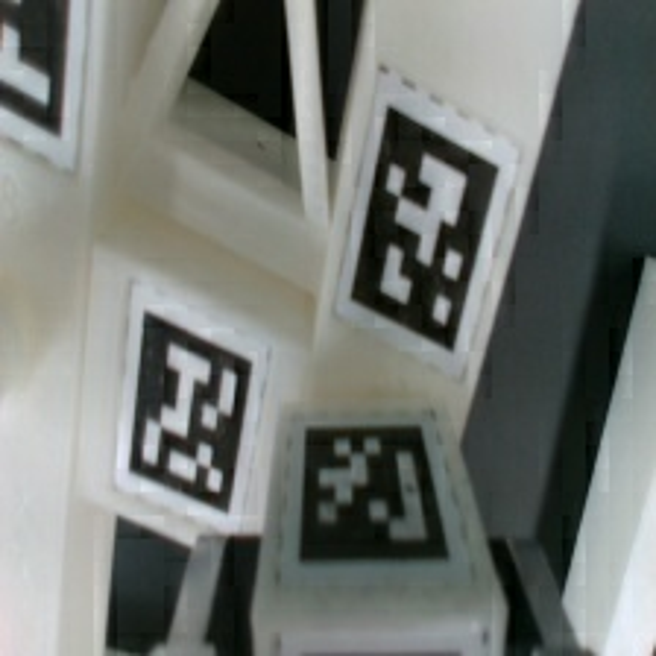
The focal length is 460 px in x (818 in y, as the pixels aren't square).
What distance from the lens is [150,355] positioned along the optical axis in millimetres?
94

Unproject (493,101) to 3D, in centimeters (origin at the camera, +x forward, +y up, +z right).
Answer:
(8.2, 2.2, 2.8)

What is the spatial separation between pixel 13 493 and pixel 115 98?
0.181ft

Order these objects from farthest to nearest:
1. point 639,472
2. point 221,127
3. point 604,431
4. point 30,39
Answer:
point 604,431 → point 639,472 → point 221,127 → point 30,39

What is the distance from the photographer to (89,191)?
8.7 cm

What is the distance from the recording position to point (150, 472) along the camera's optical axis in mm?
100

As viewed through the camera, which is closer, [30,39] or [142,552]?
[30,39]

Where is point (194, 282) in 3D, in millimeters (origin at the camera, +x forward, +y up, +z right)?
(92, 5, -28)

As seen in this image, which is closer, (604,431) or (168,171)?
(168,171)

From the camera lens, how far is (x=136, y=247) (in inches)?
3.60

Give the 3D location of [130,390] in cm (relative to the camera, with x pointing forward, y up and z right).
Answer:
(9.6, -0.8, -4.2)

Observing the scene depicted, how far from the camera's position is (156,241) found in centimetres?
9.4

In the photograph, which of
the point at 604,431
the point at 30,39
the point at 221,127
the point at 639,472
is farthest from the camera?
the point at 604,431

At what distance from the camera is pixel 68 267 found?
9.0 centimetres

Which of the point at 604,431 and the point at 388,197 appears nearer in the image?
the point at 388,197

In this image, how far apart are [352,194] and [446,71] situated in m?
0.020

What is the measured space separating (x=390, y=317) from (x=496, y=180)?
2.4 centimetres

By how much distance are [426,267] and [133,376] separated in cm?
6.0

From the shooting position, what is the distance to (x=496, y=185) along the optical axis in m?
0.084

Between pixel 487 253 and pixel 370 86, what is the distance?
1.11 inches

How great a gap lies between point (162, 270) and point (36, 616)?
0.061m

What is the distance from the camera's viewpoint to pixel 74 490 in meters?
0.102

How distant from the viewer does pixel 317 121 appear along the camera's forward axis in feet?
0.302
